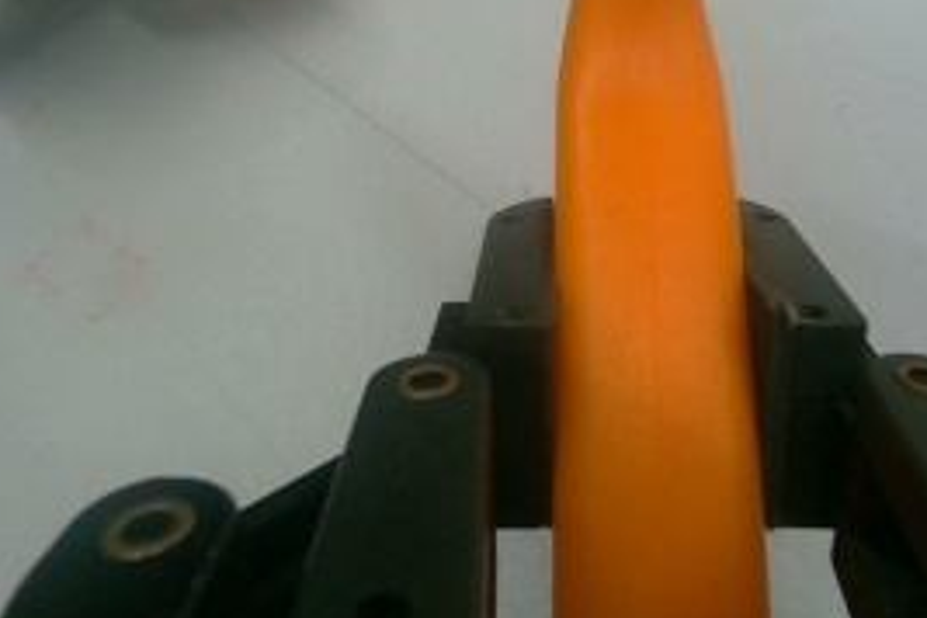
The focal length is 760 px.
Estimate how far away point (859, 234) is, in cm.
20.3
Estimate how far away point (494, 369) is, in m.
0.077
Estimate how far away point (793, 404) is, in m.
0.076
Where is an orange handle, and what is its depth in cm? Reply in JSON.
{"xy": [661, 522], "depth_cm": 7.4}
